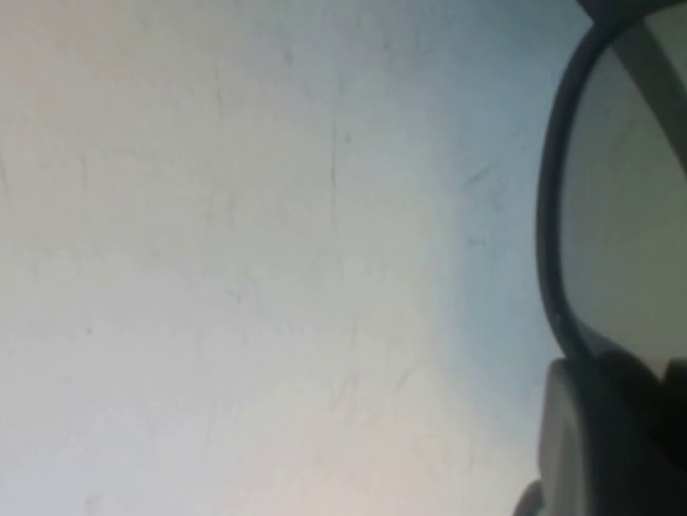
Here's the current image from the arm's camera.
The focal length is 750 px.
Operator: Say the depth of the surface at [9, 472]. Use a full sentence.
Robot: From the viewpoint of this photo, the surface at [9, 472] is 20.2 centimetres away.
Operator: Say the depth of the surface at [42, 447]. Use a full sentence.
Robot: From the viewpoint of this photo, the surface at [42, 447] is 20.1 centimetres away.
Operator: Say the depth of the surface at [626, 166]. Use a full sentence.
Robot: From the viewpoint of this photo, the surface at [626, 166] is 17.7 centimetres away.
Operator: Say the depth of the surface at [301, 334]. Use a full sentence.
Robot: From the viewpoint of this photo, the surface at [301, 334] is 19.6 centimetres away.
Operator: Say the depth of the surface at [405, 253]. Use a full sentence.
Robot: From the viewpoint of this photo, the surface at [405, 253] is 19.1 centimetres away.
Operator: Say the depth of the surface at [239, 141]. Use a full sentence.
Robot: From the viewpoint of this photo, the surface at [239, 141] is 18.3 centimetres away.
